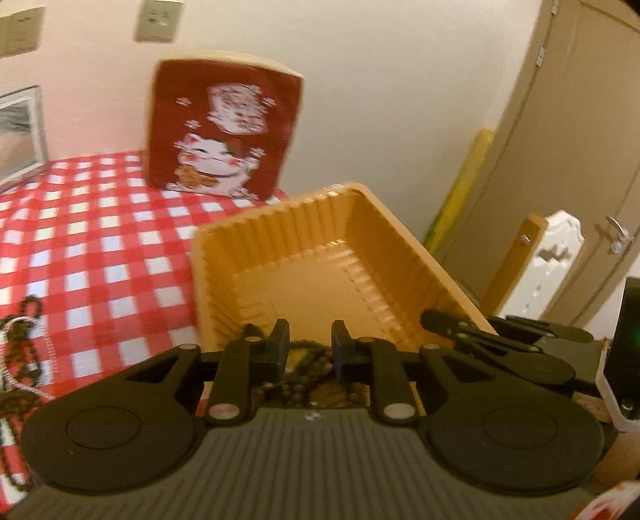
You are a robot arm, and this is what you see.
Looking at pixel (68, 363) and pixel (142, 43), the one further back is pixel (142, 43).
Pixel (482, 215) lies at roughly 136.8 cm from the camera.
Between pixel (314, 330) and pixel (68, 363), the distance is 25.6 cm.
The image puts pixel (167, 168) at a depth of 43.3 cm.
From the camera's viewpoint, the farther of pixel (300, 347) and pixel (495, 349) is pixel (300, 347).
